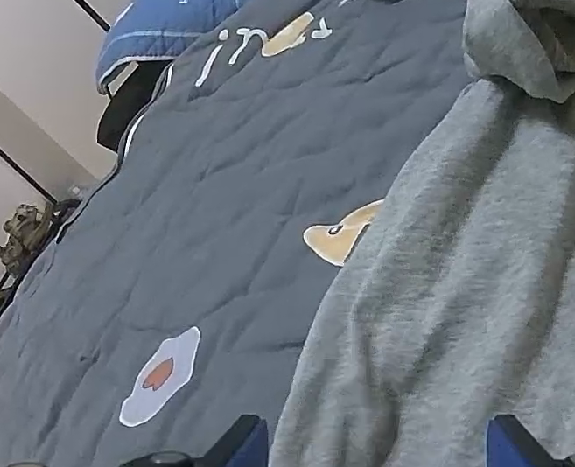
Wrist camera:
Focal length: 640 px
the surface at (189, 21) compared to the surface at (370, 413), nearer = The surface at (370, 413).
depth to the surface at (120, 134) = 116.0 cm.
Distance (the surface at (363, 445), the surface at (120, 134)) = 103.0 cm.
